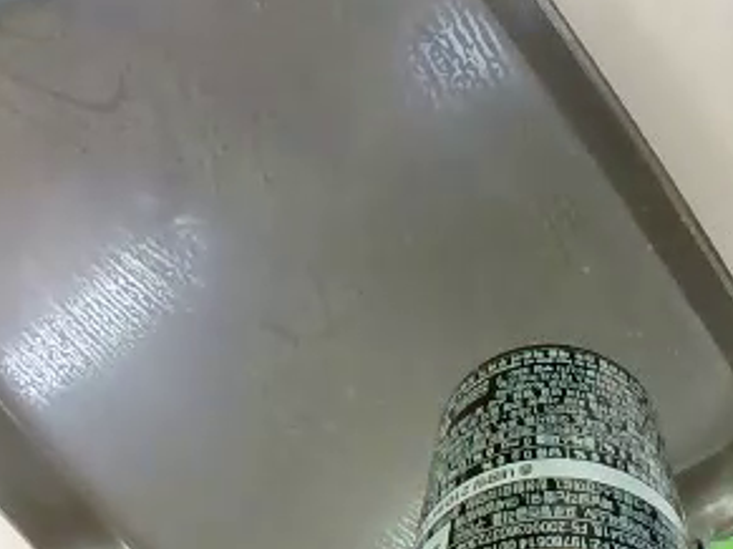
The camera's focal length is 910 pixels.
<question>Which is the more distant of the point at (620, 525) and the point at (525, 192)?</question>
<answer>The point at (525, 192).</answer>
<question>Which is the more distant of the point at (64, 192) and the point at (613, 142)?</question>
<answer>The point at (64, 192).</answer>
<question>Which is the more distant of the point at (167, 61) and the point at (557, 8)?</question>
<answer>The point at (167, 61).</answer>
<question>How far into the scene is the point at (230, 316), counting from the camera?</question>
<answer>Approx. 317 millimeters.</answer>
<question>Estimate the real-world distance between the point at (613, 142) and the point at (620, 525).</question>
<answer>Approx. 163 millimeters.</answer>
